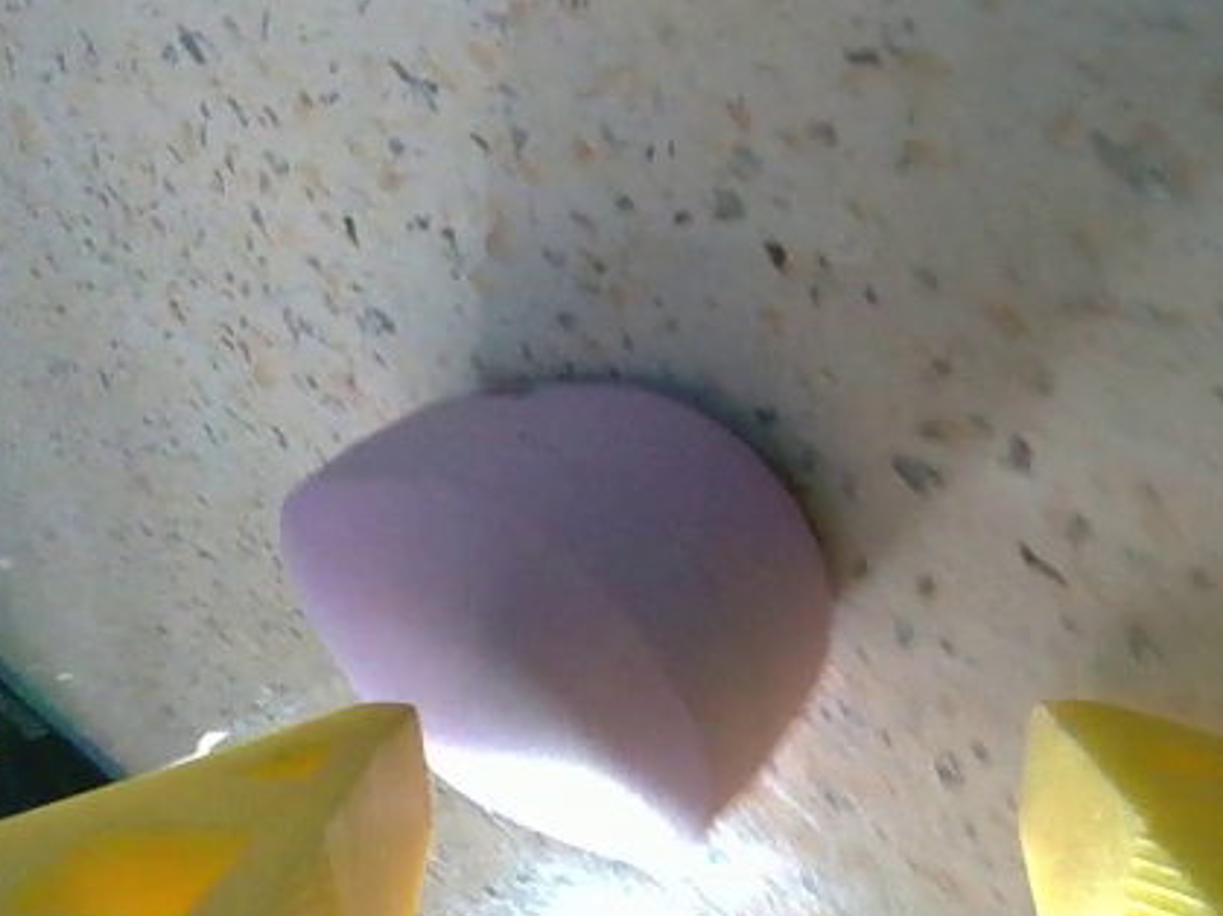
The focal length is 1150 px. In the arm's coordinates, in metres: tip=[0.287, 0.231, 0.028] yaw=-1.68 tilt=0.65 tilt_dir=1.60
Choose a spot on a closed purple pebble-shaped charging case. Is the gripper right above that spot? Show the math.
Closed purple pebble-shaped charging case: at (573, 605)
Going straight down, the gripper lands at: (724, 762)
Gap right in the image ≈ -0.013 m
Gap up in the image ≈ 0.014 m
Image right, in the arm's axes = (cos(yaw), sin(yaw)) = (cos(-1.68), sin(-1.68)) = (-0.109, -0.994)
Image up, in the arm's axes = (-sin(yaw), cos(yaw)) = (0.994, -0.109)
Move = gap right × image right + gap up × image up = -0.013 × (-0.109, -0.994) + 0.014 × (0.994, -0.109) = (0.015, 0.011) m
Goal = tip + move = (0.287, 0.231) + (0.015, 0.011) = (0.302, 0.242) m
Length of the move = √(0.015² + 0.011²) = 0.019 m
Lined up (within 0.02 m)? 0.019 < 0.02, so yes
